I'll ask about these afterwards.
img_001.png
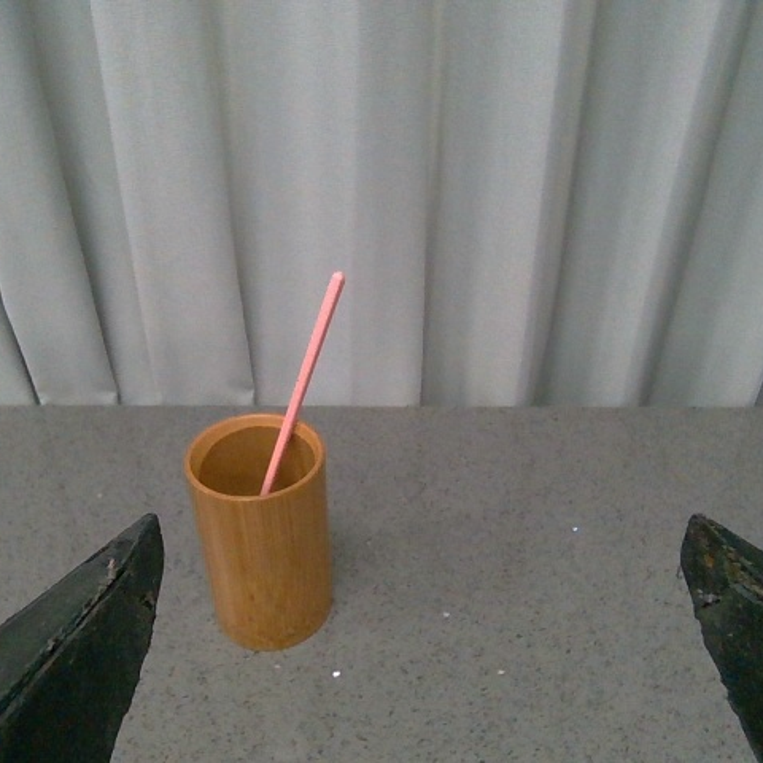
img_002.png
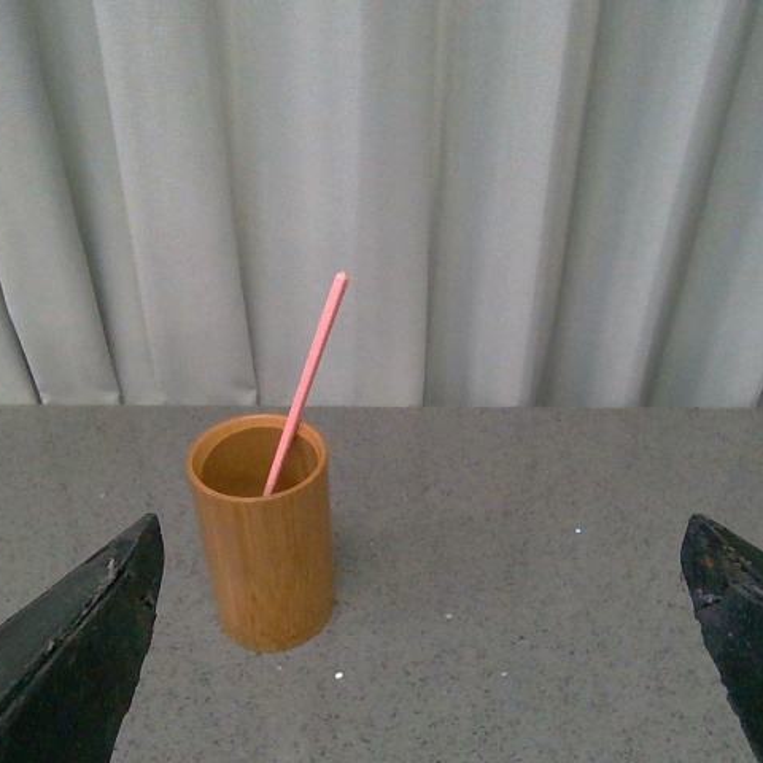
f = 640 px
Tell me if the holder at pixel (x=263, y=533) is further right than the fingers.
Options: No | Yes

No

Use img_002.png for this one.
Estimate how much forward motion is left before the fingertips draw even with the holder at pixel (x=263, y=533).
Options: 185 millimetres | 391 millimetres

185 millimetres

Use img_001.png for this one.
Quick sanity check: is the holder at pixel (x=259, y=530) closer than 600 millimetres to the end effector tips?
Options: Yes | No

Yes

